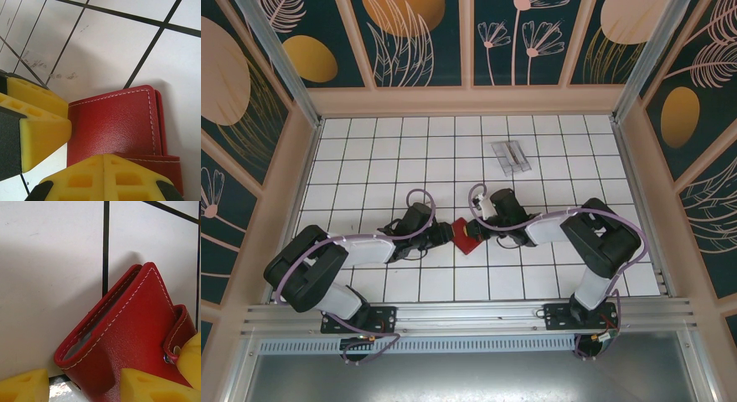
Need to align with the wallet located at x=135, y=332: what's my horizontal and vertical correction? Answer in mm. Answer in JSON. Use signs: + is right and down. -> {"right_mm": 26, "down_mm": -11}
what's the forward distance to the wallet located at x=135, y=332 from the fingertips along the gripper's pointing direction
Answer in mm. Answer in JSON. -> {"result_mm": 20}
